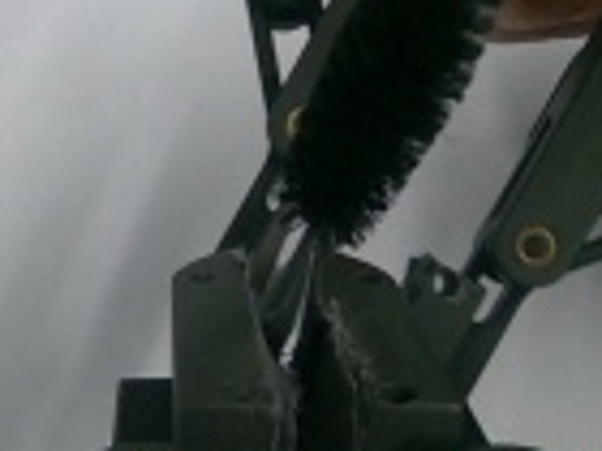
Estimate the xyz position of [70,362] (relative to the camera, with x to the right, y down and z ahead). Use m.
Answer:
(-0.060, 0.036, 0.238)

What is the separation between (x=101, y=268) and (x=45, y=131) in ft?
0.16

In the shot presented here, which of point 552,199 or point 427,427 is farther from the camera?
point 552,199

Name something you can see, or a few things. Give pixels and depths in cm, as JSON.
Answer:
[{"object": "thin black brush", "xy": [384, 88], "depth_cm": 9.6}]

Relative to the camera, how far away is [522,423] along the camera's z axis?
264mm

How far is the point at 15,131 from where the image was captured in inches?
10.68

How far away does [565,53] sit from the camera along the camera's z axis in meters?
0.35

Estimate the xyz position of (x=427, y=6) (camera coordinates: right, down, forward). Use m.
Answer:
(0.012, -0.020, 0.091)

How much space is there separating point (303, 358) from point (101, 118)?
0.642 ft

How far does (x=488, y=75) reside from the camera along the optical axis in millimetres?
336

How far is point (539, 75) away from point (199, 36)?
0.12 meters

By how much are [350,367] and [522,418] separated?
0.19 metres

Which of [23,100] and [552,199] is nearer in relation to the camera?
[552,199]

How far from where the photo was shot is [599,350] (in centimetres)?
28.5

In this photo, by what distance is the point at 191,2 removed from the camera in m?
0.32

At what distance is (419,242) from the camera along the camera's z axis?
0.948 ft

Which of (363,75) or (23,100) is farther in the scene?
(23,100)

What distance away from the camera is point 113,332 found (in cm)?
24.5
